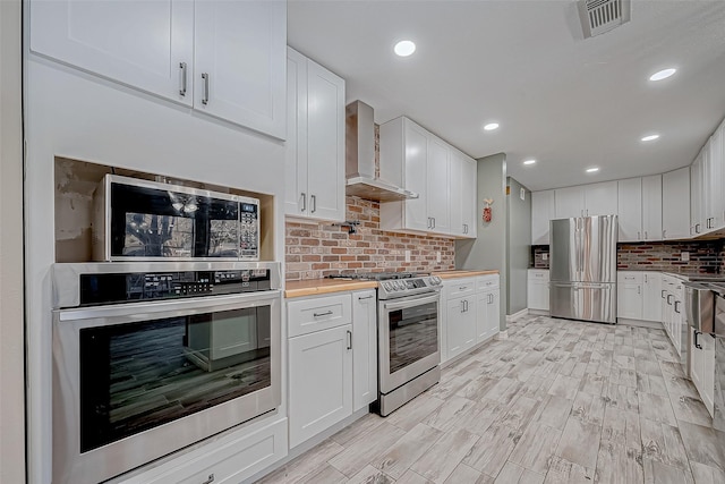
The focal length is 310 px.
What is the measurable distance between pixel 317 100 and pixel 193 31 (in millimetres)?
996

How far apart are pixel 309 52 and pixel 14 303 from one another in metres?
2.01

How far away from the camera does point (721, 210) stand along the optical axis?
9.66ft

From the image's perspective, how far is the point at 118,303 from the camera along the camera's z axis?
3.56 ft

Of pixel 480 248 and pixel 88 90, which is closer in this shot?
pixel 88 90

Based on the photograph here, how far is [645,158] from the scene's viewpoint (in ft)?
13.7

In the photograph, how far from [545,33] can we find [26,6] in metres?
2.43

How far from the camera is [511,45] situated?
201 cm

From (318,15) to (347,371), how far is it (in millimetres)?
2136

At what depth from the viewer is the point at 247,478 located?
148cm

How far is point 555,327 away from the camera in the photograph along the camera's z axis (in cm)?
481

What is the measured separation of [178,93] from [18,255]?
2.56ft

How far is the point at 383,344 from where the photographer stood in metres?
2.18

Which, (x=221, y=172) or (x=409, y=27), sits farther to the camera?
(x=409, y=27)

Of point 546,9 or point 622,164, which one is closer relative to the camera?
point 546,9

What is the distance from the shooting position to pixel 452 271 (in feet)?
13.0

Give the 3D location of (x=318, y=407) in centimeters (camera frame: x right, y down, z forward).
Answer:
(-25, 96, 179)

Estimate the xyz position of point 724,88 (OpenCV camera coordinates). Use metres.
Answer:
(2.86, -1.21, 2.44)

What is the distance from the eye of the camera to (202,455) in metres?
1.30

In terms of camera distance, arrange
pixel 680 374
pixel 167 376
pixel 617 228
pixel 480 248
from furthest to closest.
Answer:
pixel 617 228, pixel 480 248, pixel 680 374, pixel 167 376

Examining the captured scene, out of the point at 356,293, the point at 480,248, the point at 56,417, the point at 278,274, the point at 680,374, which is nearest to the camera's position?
the point at 56,417

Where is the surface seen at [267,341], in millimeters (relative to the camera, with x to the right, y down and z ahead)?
(-472, 498, 1537)

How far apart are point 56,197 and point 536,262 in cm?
691
